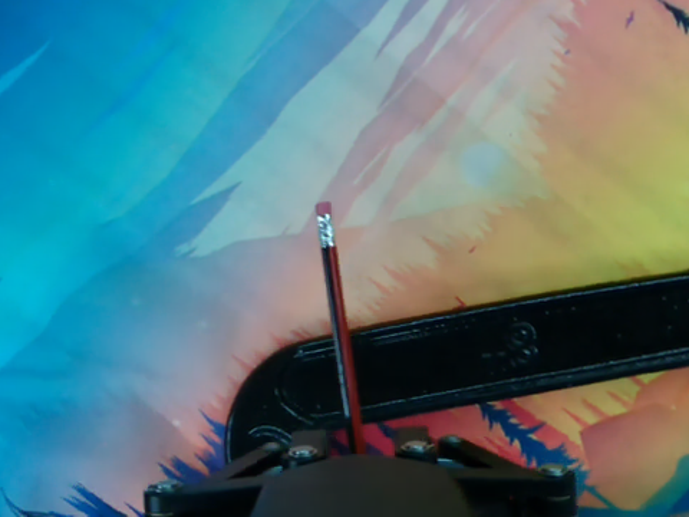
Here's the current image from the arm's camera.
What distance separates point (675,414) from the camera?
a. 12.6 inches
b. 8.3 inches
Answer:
a.
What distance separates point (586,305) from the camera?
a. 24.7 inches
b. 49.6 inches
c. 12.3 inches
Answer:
c.
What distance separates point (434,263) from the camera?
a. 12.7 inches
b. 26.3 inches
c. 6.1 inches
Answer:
a.
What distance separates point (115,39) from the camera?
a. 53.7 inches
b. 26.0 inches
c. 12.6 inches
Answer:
c.
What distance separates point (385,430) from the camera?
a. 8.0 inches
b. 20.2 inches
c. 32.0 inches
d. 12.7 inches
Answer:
d.
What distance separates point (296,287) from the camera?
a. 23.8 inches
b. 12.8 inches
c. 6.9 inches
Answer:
b.
